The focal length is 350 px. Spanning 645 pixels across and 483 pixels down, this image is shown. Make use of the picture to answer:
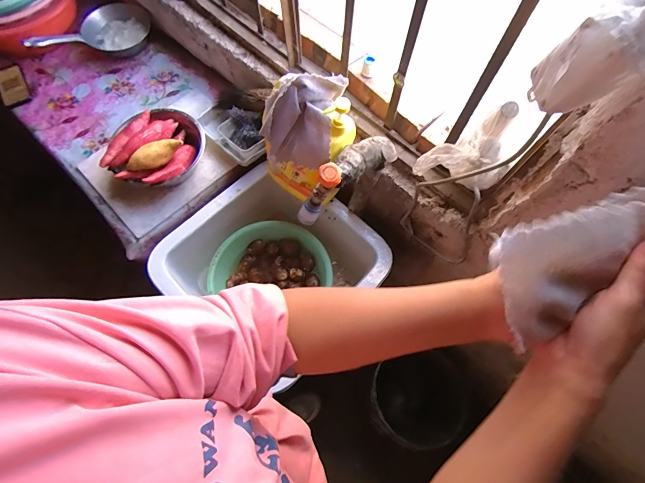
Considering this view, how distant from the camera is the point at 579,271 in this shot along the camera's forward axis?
27.8cm

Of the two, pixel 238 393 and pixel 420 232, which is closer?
pixel 238 393

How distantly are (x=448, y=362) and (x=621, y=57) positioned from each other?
1.108 metres

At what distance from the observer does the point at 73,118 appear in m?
1.004

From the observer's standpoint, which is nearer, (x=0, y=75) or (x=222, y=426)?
(x=222, y=426)

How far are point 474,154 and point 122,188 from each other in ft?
2.647

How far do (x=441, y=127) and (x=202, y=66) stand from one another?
2.483 feet

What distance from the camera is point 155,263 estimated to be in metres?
0.820

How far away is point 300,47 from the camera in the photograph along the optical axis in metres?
0.806

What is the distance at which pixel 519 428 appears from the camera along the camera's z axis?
289 mm

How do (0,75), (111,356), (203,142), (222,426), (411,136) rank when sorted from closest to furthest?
(111,356), (222,426), (411,136), (203,142), (0,75)

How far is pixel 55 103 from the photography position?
1009 millimetres

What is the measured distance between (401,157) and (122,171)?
2.112 feet

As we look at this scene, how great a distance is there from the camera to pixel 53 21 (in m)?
1.020

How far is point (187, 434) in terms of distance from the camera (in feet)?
0.756

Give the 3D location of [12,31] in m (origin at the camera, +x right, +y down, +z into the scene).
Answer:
(-0.879, -0.597, 0.980)

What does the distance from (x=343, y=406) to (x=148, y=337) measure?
1.398 metres

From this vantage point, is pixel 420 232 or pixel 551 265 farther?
pixel 420 232

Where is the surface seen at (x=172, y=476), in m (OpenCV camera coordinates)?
(-0.091, 0.143, 0.210)

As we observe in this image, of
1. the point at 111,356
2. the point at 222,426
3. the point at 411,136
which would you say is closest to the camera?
the point at 111,356

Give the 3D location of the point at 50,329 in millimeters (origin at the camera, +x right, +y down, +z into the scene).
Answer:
(-160, 52, 204)

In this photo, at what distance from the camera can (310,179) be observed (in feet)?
2.560

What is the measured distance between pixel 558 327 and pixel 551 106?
228mm
